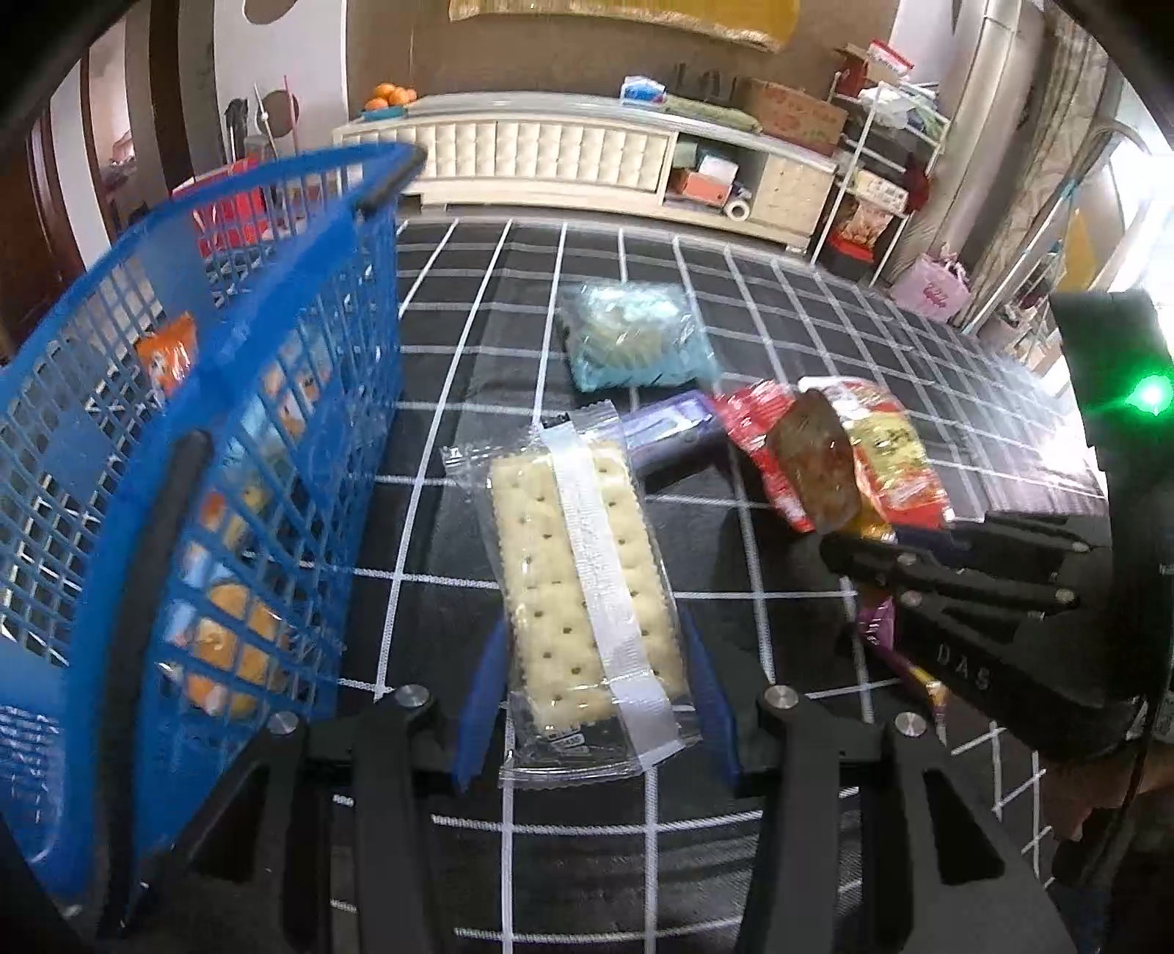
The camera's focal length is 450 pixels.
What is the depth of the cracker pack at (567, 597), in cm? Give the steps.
True span ≈ 4.4 cm
Edges: (505, 609), (666, 580)
Span in pixels = √((666 - 505)² + (609 - 580)²) = 164 px
Depth = focal length × true span / span in pixels = 450 × 4.4 / 164 = 12.1 cm
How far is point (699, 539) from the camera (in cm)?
19.7
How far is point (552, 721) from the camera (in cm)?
10.1
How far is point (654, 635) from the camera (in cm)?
11.2
